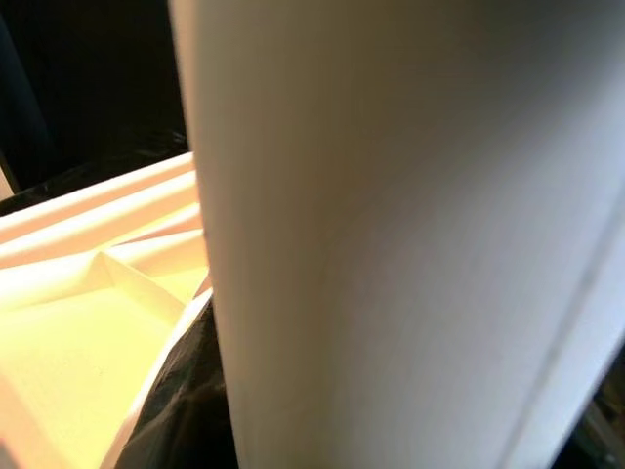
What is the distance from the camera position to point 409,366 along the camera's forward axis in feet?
0.193

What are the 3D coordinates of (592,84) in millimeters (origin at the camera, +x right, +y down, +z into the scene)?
(33, -17, 46)

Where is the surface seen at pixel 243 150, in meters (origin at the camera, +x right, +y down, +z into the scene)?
(-0.009, -0.011, 0.053)

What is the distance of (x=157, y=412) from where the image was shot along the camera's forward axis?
0.061m

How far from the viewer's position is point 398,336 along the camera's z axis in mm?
57

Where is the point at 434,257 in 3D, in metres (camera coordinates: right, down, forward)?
(0.016, 0.004, 0.052)

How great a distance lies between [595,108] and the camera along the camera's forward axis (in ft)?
0.154

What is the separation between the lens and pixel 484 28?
43 millimetres

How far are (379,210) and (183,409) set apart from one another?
0.043m

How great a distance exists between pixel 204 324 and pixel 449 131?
0.175 feet

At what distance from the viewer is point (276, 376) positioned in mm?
62

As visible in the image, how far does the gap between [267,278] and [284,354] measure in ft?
0.040

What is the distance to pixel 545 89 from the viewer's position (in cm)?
4.6

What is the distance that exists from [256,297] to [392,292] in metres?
0.021

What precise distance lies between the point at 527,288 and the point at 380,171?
0.090ft

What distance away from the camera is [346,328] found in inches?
2.24

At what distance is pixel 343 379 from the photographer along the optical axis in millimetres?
60
